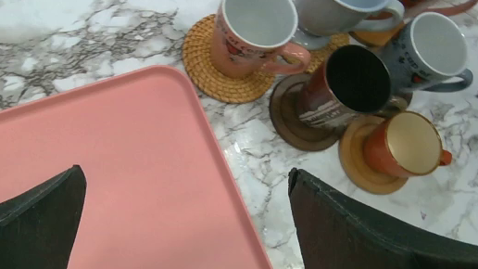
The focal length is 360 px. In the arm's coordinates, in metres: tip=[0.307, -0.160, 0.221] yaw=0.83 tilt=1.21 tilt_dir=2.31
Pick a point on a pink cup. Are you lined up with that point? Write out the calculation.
Pink cup: at (256, 17)
Spot straight below the gripper: (146, 221)
Error right in the image ≈ 0.088 m
Error up in the image ≈ 0.182 m
Image right, in the arm's axes = (cos(yaw), sin(yaw)) = (cos(0.83), sin(0.83)) = (0.675, 0.738)
Image up, in the arm's axes = (-sin(yaw), cos(yaw)) = (-0.738, 0.675)
Move = error right · image right + error up · image up = 0.088 · (0.675, 0.738) + 0.182 · (-0.738, 0.675) = (-0.075, 0.188) m
New position = tip + move = (0.307, -0.160) + (-0.075, 0.188) = (0.232, 0.028) m
Length of the move = √((-0.075)² + 0.188²) = 0.202 m
Lined up (within 0.02 m)? 0.202 ≥ 0.02, so no
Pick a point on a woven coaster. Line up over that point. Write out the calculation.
Woven coaster: at (229, 90)
Spot straight below the gripper: (146, 221)
Error right in the image ≈ 0.080 m
Error up in the image ≈ 0.135 m
Image right, in the arm's axes = (cos(yaw), sin(yaw)) = (cos(0.83), sin(0.83)) = (0.675, 0.738)
Image up, in the arm's axes = (-sin(yaw), cos(yaw)) = (-0.738, 0.675)
Move = error right · image right + error up · image up = 0.080 · (0.675, 0.738) + 0.135 · (-0.738, 0.675) = (-0.046, 0.150) m
New position = tip + move = (0.307, -0.160) + (-0.046, 0.150) = (0.261, -0.010) m
Length of the move = √((-0.046)² + 0.150²) = 0.157 m
Already lined up (within 0.02 m)? 0.157 ≥ 0.02, so no
